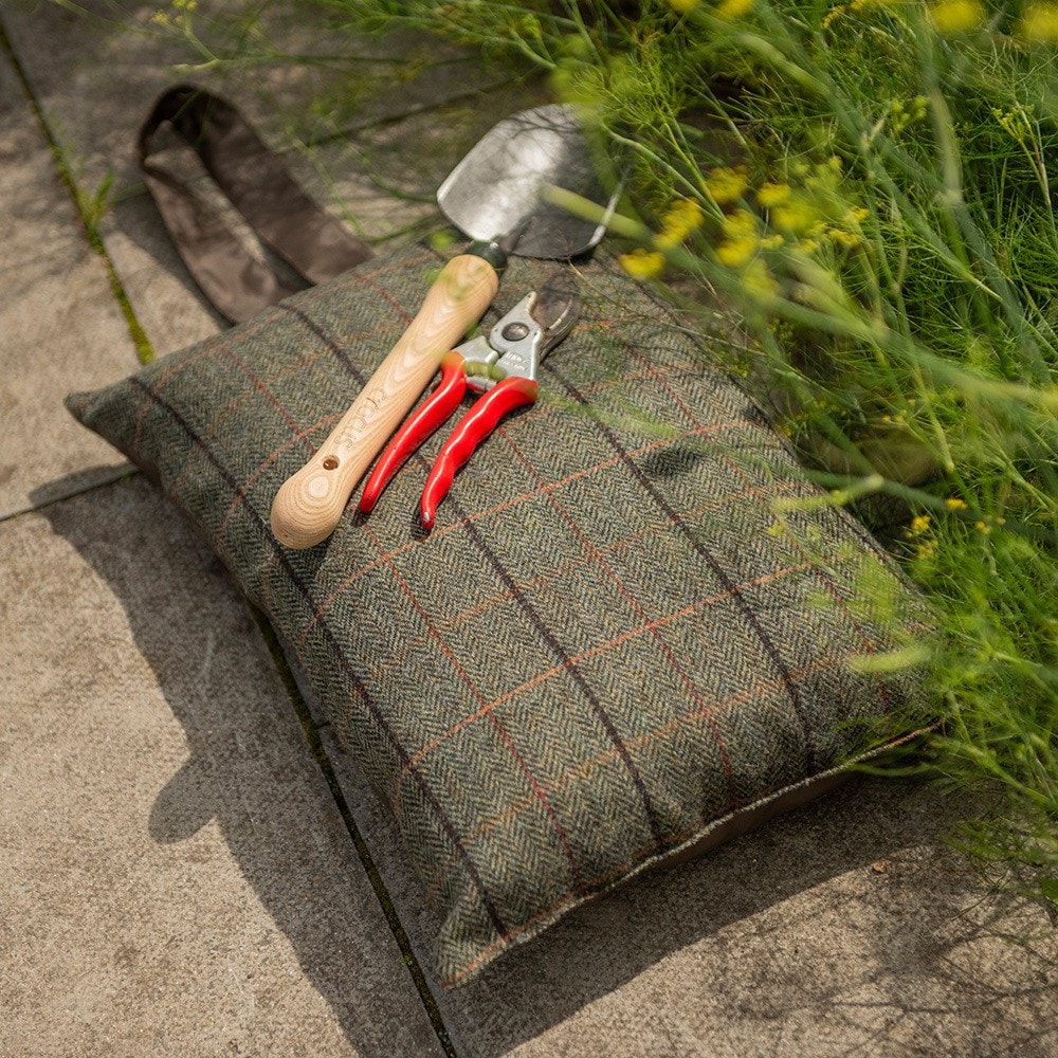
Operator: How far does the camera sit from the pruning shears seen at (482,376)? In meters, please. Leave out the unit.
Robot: 0.977
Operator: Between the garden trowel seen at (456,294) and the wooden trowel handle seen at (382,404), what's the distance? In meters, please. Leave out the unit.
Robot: 0.080
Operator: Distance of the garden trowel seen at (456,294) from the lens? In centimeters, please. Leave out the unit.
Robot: 97.1
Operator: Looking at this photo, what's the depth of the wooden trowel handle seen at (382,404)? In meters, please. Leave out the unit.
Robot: 0.946
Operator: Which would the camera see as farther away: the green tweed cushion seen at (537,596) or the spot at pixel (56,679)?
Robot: spot at pixel (56,679)
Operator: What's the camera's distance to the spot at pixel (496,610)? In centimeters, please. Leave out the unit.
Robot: 91.8
